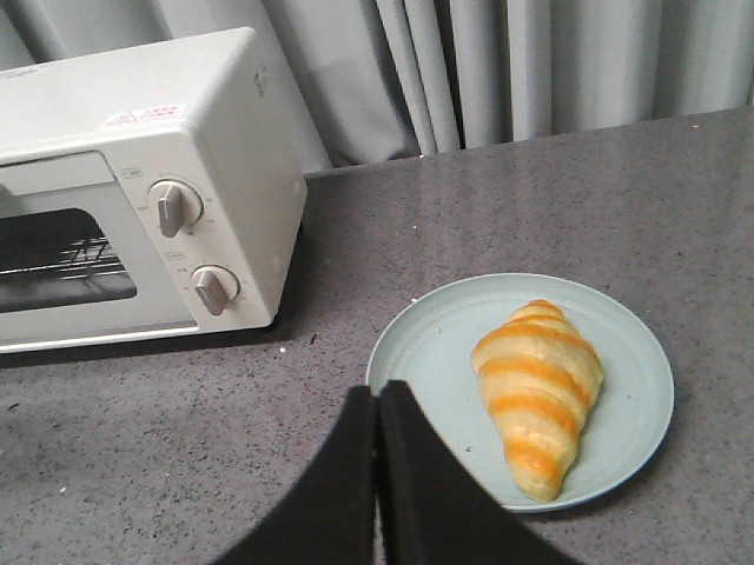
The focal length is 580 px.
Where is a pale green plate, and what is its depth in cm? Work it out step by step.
Location: (425, 346)
Endpoints: (433, 290), (636, 470)
Apparent size = sqrt((636 - 433)**2 + (470 - 290)**2) = 271 px
Physical size ~ 19.6 cm
Depth = focal length * physical size / apparent size = 580 * 19.6 / 271 = 41.9 cm
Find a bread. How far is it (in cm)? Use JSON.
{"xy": [535, 365], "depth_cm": 36.5}
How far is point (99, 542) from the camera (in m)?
0.378
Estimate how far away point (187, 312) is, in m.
0.467
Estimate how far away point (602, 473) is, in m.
0.346
